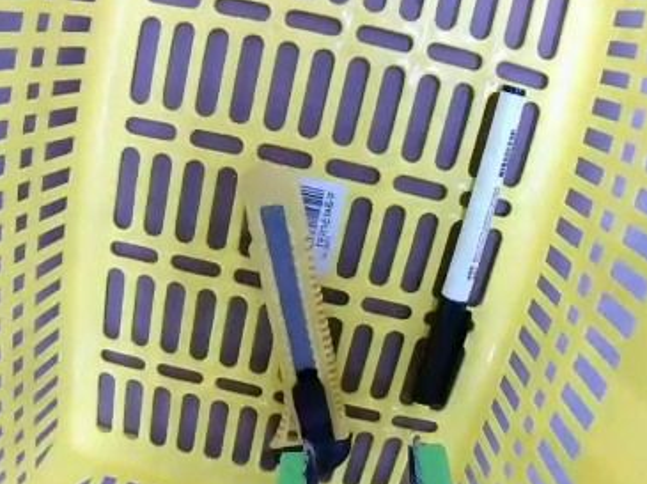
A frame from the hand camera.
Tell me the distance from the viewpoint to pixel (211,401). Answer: Around 0.288 metres.
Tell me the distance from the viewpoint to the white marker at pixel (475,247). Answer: Around 0.249 metres.
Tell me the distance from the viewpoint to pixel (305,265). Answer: Around 0.258 metres.
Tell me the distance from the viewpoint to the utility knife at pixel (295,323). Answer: Around 0.265 metres.
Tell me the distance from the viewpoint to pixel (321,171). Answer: Around 0.252 metres.
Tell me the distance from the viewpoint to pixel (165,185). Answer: Around 0.259 metres.
